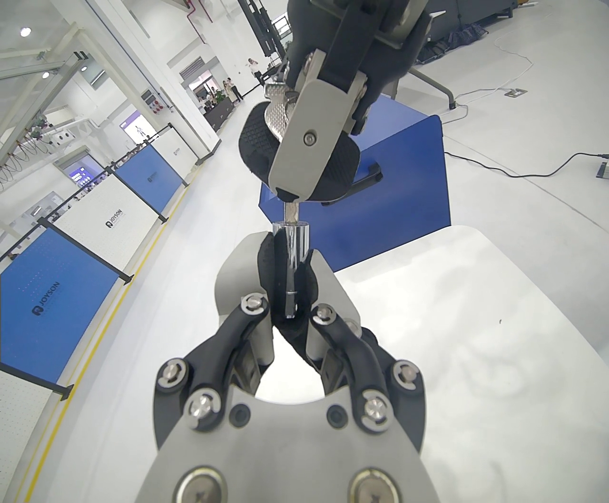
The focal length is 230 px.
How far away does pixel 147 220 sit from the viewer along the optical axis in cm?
376.5

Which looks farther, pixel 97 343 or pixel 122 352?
pixel 97 343

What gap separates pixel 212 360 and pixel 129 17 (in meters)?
7.193

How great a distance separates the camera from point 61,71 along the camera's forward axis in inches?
166.61

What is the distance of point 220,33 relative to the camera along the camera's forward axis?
5.535 meters

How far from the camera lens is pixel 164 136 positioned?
4981 mm

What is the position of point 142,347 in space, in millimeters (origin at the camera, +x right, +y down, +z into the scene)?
(-1273, 788, 1888)

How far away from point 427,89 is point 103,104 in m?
6.760

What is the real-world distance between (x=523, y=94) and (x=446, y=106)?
23.41 inches

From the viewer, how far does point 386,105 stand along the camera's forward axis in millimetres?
602

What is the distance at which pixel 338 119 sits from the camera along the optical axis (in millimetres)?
84

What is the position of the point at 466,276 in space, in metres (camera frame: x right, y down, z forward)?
(0.323, 0.038, 0.409)

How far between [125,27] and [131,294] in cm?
536.9

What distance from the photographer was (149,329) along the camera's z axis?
2.014m

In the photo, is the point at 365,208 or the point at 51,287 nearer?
the point at 365,208

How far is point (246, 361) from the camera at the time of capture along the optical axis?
0.084m

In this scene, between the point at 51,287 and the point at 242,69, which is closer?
the point at 51,287

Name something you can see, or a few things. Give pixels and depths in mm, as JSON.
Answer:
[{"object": "key", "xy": [292, 211], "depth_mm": 117}, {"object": "lock", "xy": [294, 242], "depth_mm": 116}]
